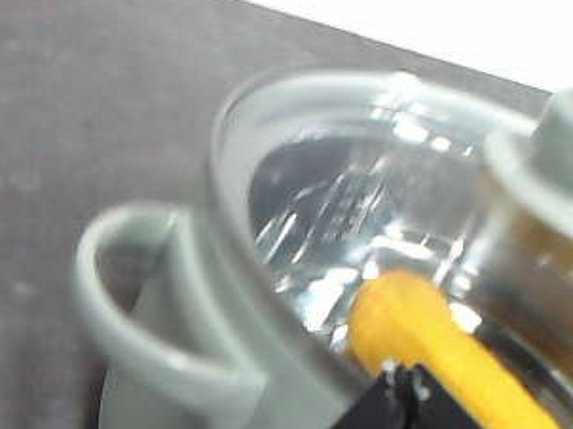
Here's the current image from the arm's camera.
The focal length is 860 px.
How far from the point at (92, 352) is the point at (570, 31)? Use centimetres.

about 76.0 centimetres

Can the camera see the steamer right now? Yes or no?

yes

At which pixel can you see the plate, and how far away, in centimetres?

not found

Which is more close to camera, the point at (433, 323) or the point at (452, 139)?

the point at (433, 323)

